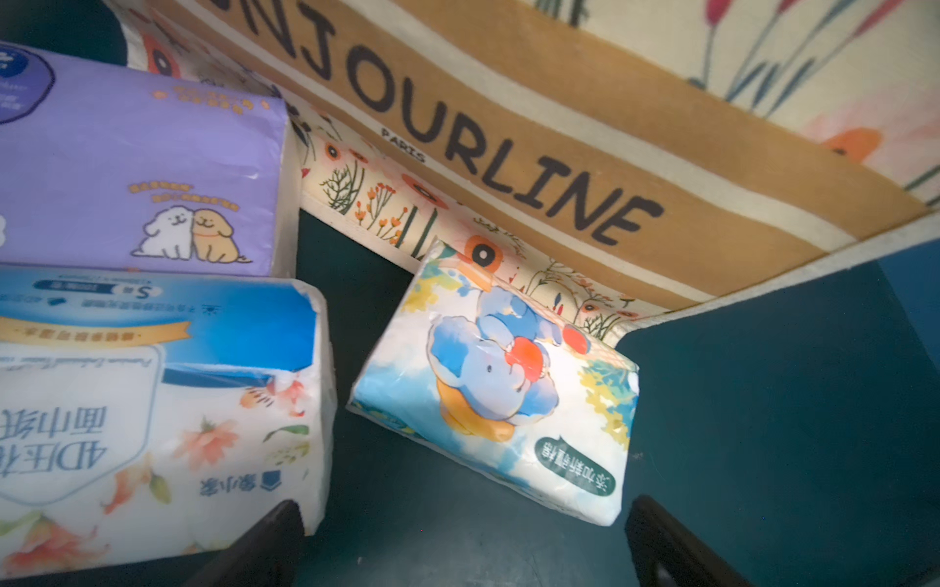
Q: In the gripper frame, how far must I translate up or down so I'm aligned with the purple pack at x=148, y=180?
A: Up 70 millimetres.
Q: How far must you still advance to be level with the purple pack at x=148, y=180?
A: Roughly 72 millimetres.
Q: Is the purple pack at x=148, y=180 left or right of the robot hand?
A: Left.
